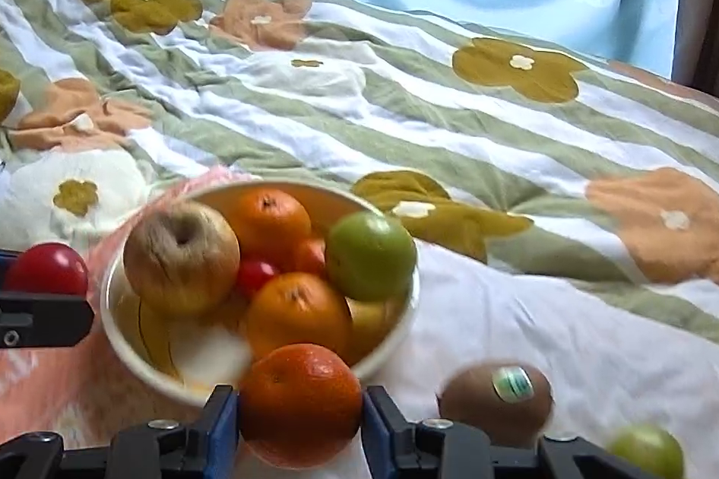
**Does the left half of the photo contain more or less of the red tomato at (53,269) than the right half?**
More.

**To push the green fruit at (370,249) closer to the red tomato at (53,269), which way in the camera image should the gripper shove it, right or left?**
Left.

